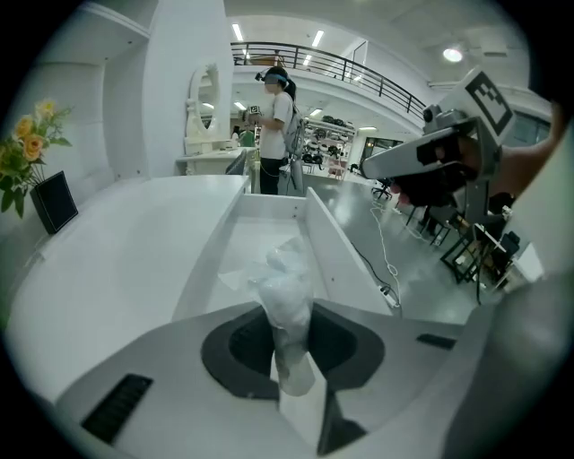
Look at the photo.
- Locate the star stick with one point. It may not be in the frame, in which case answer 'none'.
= none
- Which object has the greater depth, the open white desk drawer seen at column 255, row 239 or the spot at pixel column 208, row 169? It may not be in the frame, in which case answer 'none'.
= spot at pixel column 208, row 169
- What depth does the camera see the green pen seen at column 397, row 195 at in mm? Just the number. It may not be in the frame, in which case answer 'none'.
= none
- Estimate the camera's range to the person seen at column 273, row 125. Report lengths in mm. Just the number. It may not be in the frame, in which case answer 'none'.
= 920
